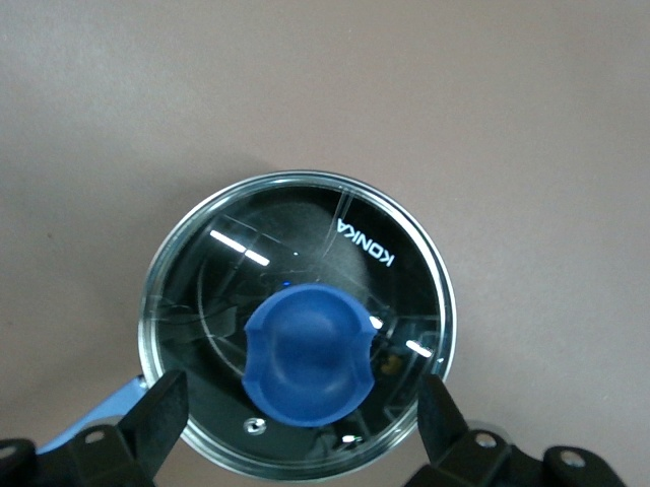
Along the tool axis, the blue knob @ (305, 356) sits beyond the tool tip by 0.008 metres.
